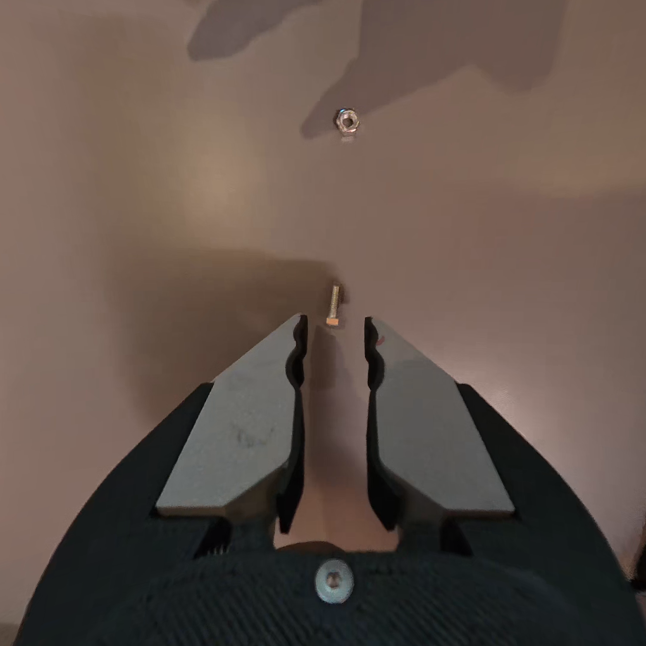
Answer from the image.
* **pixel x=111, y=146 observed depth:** 17 cm
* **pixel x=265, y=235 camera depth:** 17 cm
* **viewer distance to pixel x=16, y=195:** 18 cm
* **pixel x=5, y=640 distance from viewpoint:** 19 cm
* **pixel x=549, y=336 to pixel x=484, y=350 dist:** 4 cm
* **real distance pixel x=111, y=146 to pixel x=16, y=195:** 5 cm
